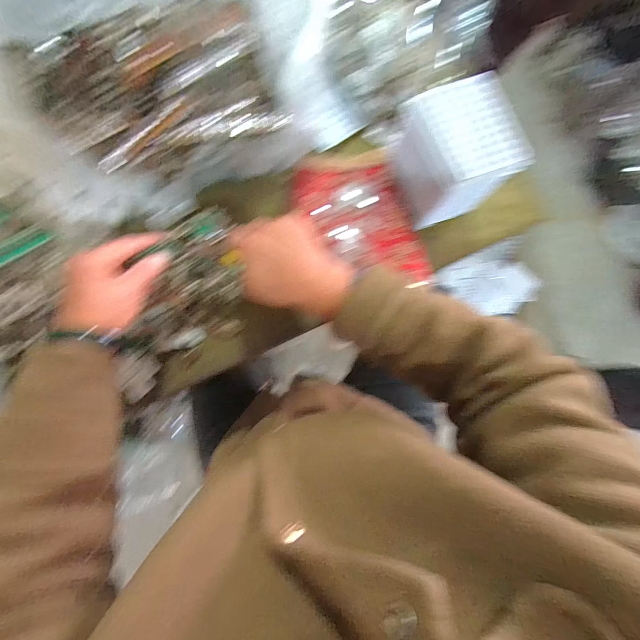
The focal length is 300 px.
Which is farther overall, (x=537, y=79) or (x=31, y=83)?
(x=537, y=79)

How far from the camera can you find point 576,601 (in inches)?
5.10

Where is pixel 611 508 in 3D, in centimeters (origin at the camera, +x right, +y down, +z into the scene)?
(16.1, 10.4, 16.7)

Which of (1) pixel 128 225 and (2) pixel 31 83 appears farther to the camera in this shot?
(1) pixel 128 225

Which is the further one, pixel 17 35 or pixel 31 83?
pixel 31 83

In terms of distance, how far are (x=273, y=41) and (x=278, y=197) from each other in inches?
6.65

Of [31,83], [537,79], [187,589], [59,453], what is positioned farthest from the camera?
[537,79]

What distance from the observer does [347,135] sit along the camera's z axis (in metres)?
0.47

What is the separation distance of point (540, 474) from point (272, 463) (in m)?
0.19

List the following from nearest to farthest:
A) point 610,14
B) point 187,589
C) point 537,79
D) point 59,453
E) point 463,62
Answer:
1. point 187,589
2. point 59,453
3. point 463,62
4. point 610,14
5. point 537,79

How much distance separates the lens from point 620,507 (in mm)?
166

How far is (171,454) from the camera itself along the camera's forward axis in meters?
1.02

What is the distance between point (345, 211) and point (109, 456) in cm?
40.6

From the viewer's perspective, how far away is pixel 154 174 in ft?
1.32

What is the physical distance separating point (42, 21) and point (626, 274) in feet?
6.06

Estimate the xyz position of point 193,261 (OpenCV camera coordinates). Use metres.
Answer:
(-0.159, -0.073, 0.380)

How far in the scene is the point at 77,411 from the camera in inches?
10.46

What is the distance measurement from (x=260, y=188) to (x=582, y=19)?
1.71 m

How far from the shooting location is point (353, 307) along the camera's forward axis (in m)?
0.28

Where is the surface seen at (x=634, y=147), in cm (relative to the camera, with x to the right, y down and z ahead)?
(118.6, -65.1, 114.2)

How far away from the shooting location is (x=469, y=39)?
0.44m

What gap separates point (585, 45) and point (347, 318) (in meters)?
1.84

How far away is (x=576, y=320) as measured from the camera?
1.48m
